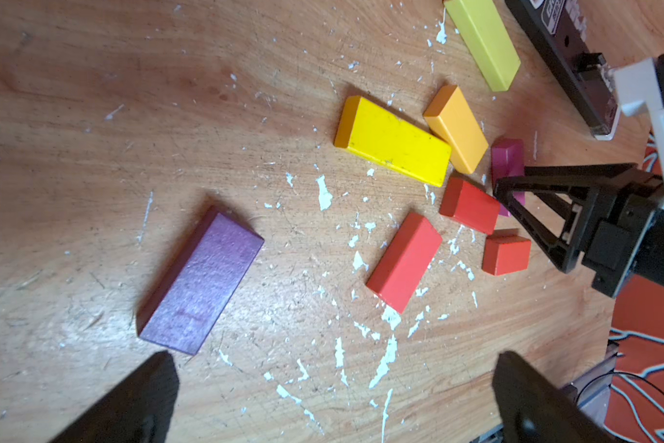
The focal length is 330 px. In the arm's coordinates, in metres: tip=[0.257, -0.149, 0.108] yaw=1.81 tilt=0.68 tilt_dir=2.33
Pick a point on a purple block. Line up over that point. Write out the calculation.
Purple block: pixel (200, 283)
Where the gripper would land: (241, 273)
Error right in the image ≈ -0.019 m
Error up in the image ≈ -0.001 m
Image right, in the arm's axes = (cos(yaw), sin(yaw)) = (cos(1.81), sin(1.81)) = (-0.237, 0.972)
Image up, in the arm's axes = (-sin(yaw), cos(yaw)) = (-0.972, -0.237)
Move = error right · image right + error up · image up = -0.019 · (-0.237, 0.972) + (-0.001) · (-0.972, -0.237) = (0.005, -0.018) m
Target = tip + move = (0.257, -0.149) + (0.005, -0.018) = (0.262, -0.167) m
Distance to move = √(0.005² + (-0.018)²) = 0.019 m
Lined up already (within 0.02 m)? 0.019 < 0.02, so yes
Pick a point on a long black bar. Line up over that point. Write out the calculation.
Long black bar: pixel (553, 27)
Where the gripper would land: (241, 273)
Error right in the image ≈ 0.289 m
Error up in the image ≈ 0.148 m
Image right, in the arm's axes = (cos(yaw), sin(yaw)) = (cos(1.81), sin(1.81)) = (-0.237, 0.972)
Image up, in the arm's axes = (-sin(yaw), cos(yaw)) = (-0.972, -0.237)
Move = error right · image right + error up · image up = 0.289 · (-0.237, 0.972) + 0.148 · (-0.972, -0.237) = (-0.212, 0.246) m
Target = tip + move = (0.257, -0.149) + (-0.212, 0.246) = (0.045, 0.097) m
Distance to move = √((-0.212)² + 0.246²) = 0.325 m
Lined up already (within 0.02 m)? 0.325 ≥ 0.02, so no
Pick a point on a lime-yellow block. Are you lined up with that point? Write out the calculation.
Lime-yellow block: pixel (482, 29)
Where the gripper would land: (241, 273)
Error right in the image ≈ 0.183 m
Error up in the image ≈ 0.130 m
Image right, in the arm's axes = (cos(yaw), sin(yaw)) = (cos(1.81), sin(1.81)) = (-0.237, 0.972)
Image up, in the arm's axes = (-sin(yaw), cos(yaw)) = (-0.972, -0.237)
Move = error right · image right + error up · image up = 0.183 · (-0.237, 0.972) + 0.130 · (-0.972, -0.237) = (-0.170, 0.147) m
Target = tip + move = (0.257, -0.149) + (-0.170, 0.147) = (0.087, -0.002) m
Distance to move = √((-0.170)² + 0.147²) = 0.225 m
Lined up (within 0.02 m)? 0.225 ≥ 0.02, so no
